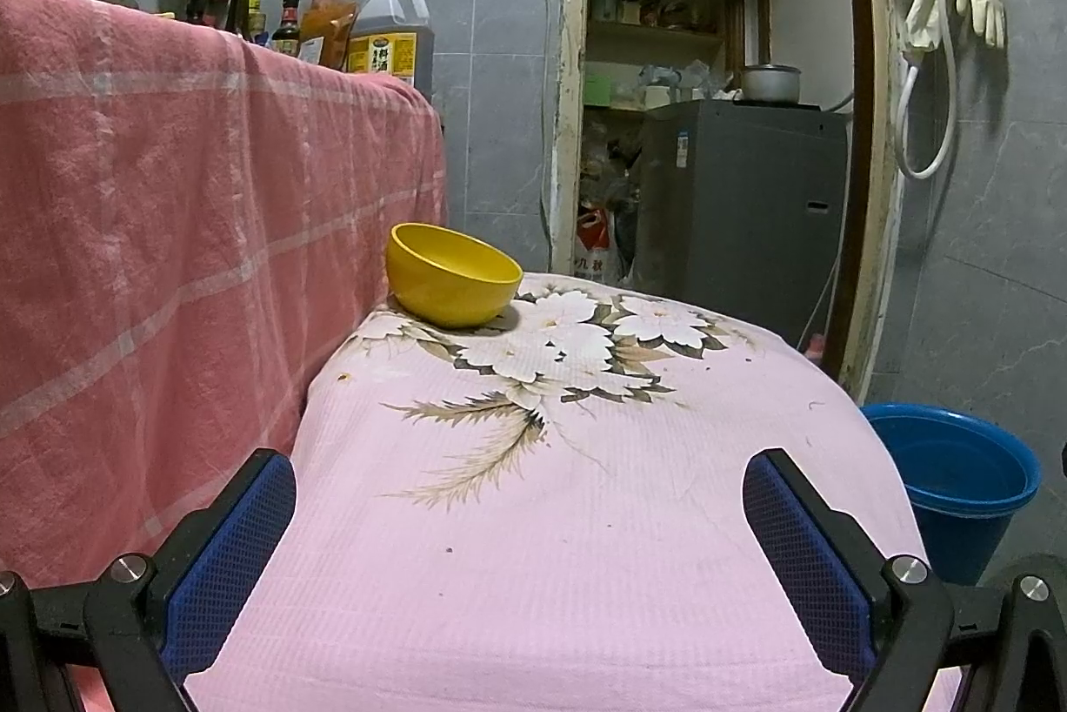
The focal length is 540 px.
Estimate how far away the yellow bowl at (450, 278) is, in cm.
50.3
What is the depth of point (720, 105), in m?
1.245
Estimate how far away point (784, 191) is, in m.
1.308
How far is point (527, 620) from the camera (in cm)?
19.7
